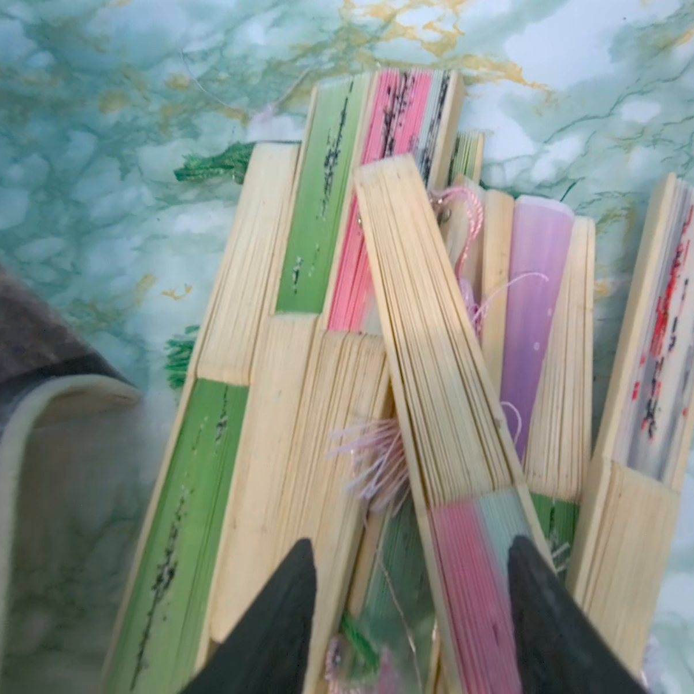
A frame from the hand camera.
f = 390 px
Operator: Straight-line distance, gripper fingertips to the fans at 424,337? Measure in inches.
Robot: Approx. 2.5 in.
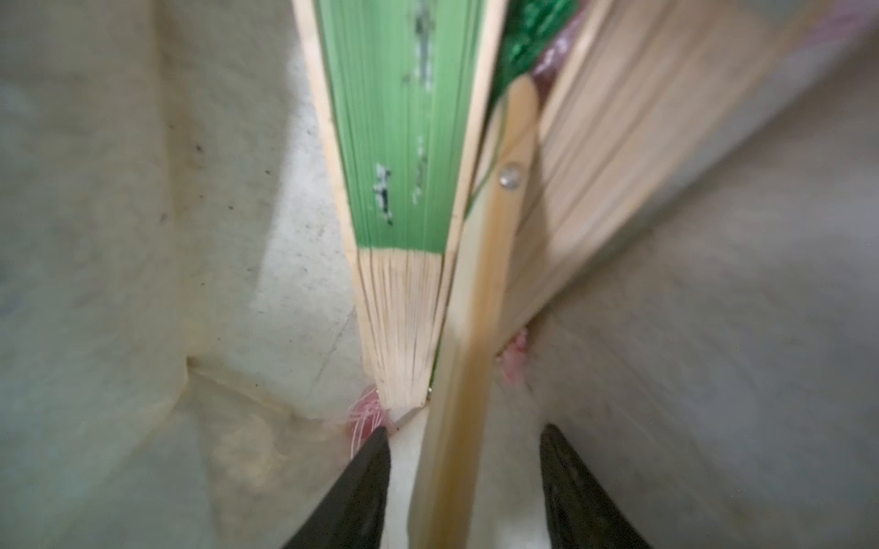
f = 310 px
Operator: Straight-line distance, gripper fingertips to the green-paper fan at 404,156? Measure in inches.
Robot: Approx. 3.1 in.
